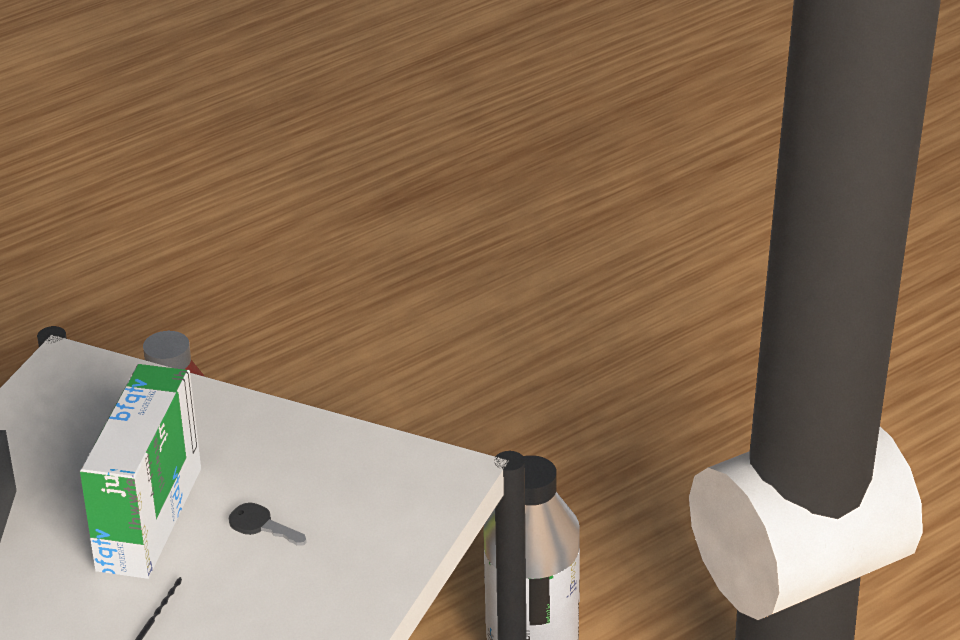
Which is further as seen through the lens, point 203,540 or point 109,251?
point 109,251

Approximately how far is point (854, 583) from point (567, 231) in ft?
1.934

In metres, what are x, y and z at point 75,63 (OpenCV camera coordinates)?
(-0.348, -0.220, 2.075)

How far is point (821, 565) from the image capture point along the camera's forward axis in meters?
1.283

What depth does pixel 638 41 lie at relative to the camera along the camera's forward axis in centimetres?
208.6

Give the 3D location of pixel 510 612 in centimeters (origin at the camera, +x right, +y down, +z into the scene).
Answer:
(1.7, 16.6, 137.1)

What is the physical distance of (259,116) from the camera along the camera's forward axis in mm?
2001

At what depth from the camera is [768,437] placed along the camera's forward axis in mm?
1261

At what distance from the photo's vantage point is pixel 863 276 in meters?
1.178

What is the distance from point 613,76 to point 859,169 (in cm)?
91.8

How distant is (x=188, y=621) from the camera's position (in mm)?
1219

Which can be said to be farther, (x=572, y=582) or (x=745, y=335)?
(x=745, y=335)

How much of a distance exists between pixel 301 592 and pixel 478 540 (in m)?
0.358

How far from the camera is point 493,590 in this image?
4.750 ft

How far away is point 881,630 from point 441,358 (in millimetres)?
397

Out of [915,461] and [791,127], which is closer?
[791,127]

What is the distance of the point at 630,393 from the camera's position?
5.577 feet

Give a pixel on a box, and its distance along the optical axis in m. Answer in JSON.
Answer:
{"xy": [141, 471], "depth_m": 1.212}
